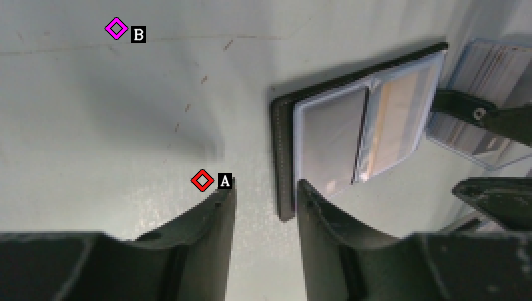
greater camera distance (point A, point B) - point A
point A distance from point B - 8.6 cm
